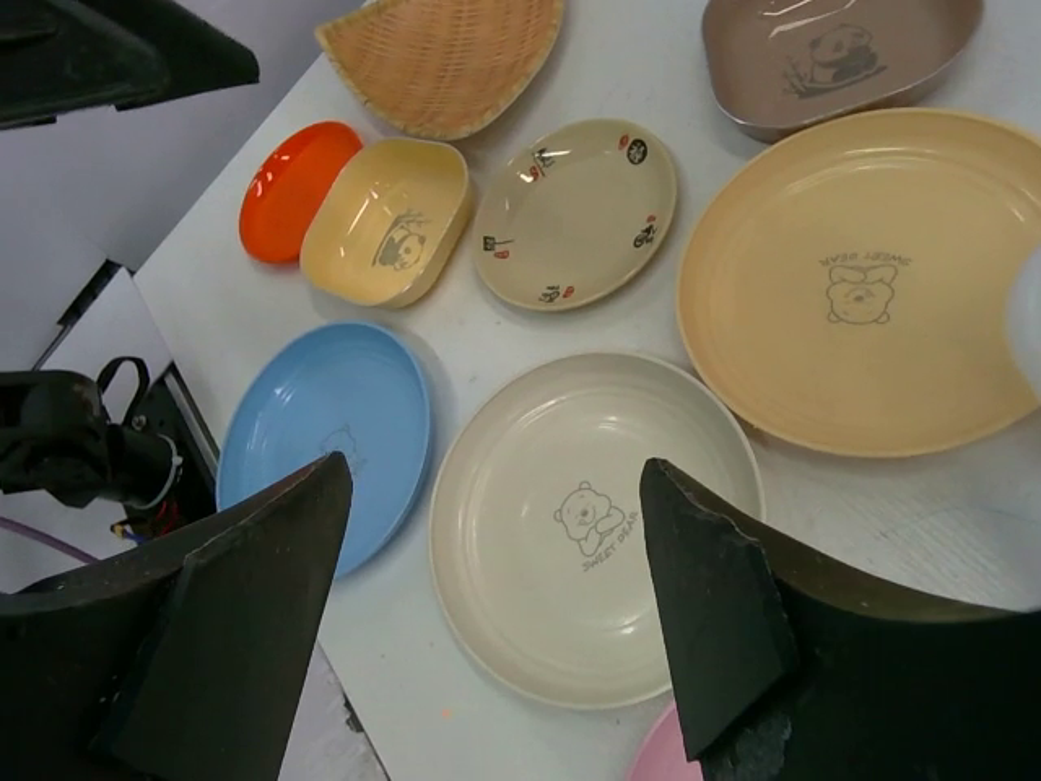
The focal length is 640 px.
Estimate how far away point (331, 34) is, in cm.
54.6
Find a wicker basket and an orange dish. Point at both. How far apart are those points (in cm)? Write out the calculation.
Wicker basket: at (439, 57), depth ≈ 56.5 cm
Orange dish: at (296, 187), depth ≈ 61.3 cm
Offset across the image ≈ 17.6 cm
Depth offset = 61.3 - 56.5 = 4.8 cm
Total distance = sqrt(offset across the image^2 + depth offset^2) = sqrt(17.6^2 + 4.8^2) = 18.2 cm
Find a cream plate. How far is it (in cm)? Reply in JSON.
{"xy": [594, 521], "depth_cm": 37.3}
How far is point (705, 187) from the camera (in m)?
0.414
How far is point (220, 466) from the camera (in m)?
0.500
